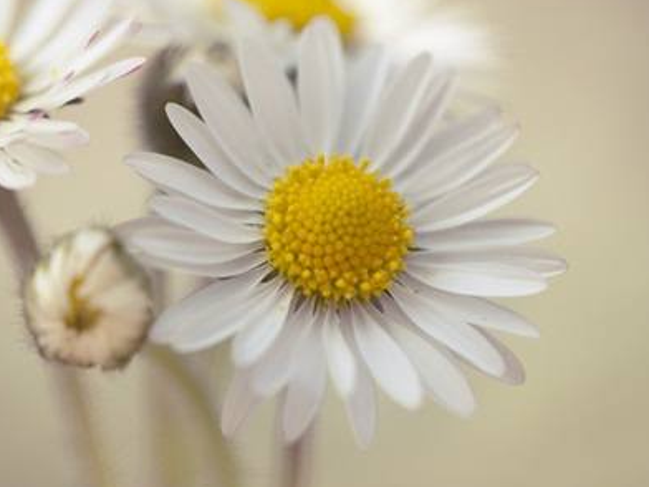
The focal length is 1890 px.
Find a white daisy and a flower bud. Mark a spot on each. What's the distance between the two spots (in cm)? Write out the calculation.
White daisy: at (340, 232), depth ~ 9.8 cm
Flower bud: at (88, 302), depth ~ 9.1 cm
Offset in the image plane ~ 1.3 cm
Depth offset = 9.8 - 9.1 = 0.7 cm
Total distance = sqrt(offset in the image plane**2 + depth offset**2) = sqrt(1.3**2 + 0.7**2) = 1.5 cm
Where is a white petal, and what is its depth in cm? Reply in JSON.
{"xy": [495, 260], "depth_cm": 9.7}
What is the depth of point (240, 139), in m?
0.10
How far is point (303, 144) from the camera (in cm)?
10.3
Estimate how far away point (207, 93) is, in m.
0.10
